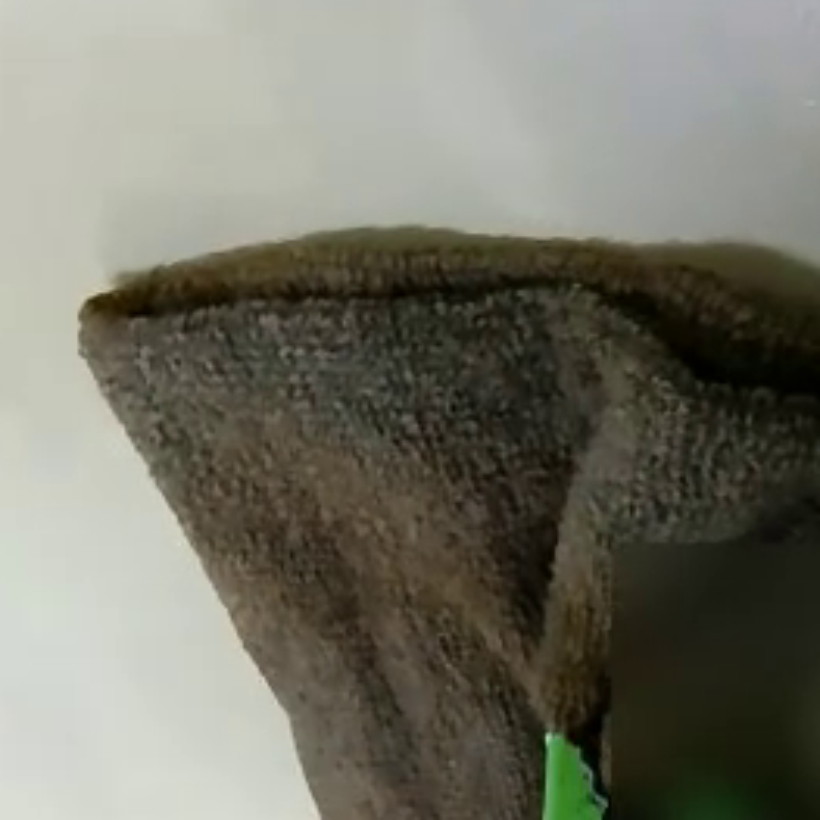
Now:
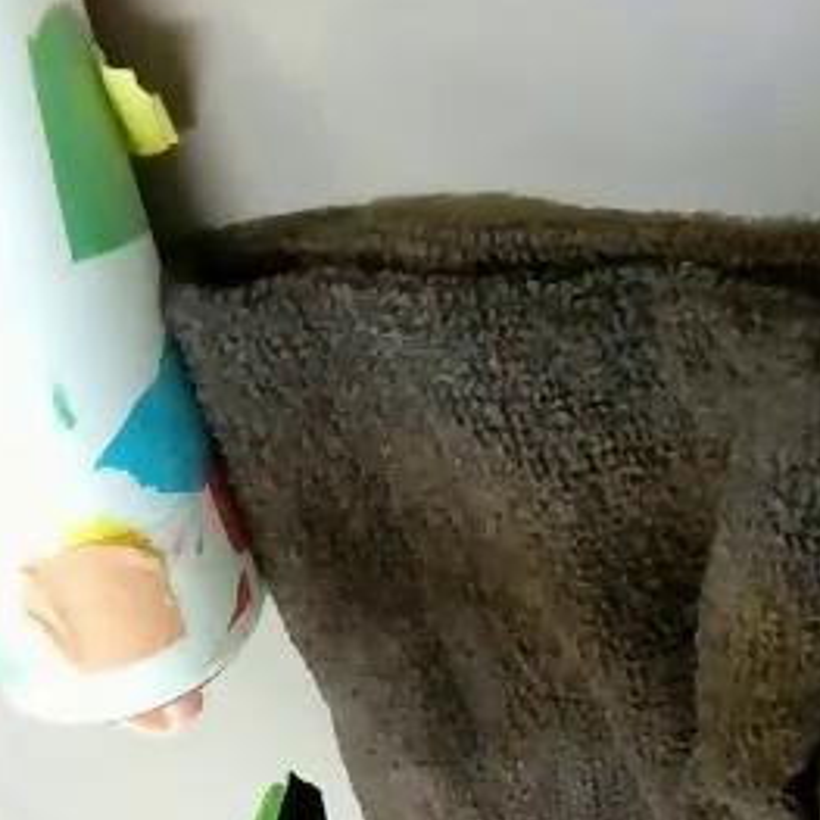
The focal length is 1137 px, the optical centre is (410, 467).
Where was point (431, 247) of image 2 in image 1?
[355, 273]
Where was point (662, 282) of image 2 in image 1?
[554, 302]
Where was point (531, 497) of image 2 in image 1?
[447, 499]
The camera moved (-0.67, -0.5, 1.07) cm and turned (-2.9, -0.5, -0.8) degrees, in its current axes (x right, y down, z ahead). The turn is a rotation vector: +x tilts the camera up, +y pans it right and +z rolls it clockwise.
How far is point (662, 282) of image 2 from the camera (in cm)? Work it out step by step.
Same point in image 1: (554, 302)
Lens distortion: small
Without the rotation = (554, 302) rotated by (2.9, 0.5, 0.8) degrees = (568, 245)
Parallax in x = 568 − 662 = -94 px
Pixels from centre = 568 − 410 = 158 px
Depth = (focal length × move right − pixels from centre × move ahead) / parallax = (1137 × (-0.67) − 158 × 1.07) / (-94) = (-761.79 − 169.06) / (-94) = -930.85 / (-94) = 9.9 cm
